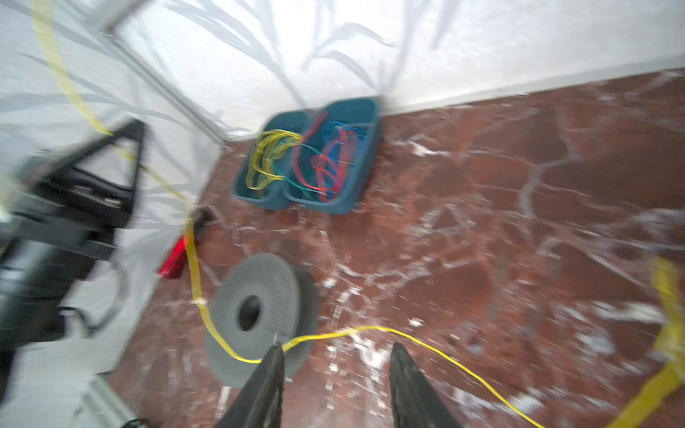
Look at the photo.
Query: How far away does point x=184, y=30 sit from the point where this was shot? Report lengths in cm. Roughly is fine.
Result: 55 cm.
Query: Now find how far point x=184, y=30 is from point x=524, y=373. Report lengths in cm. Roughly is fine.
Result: 84 cm.
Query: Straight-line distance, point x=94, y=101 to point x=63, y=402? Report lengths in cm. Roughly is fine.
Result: 70 cm.
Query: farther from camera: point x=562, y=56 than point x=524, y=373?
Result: Yes.
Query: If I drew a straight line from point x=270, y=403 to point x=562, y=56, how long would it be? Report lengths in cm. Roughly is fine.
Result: 60 cm.
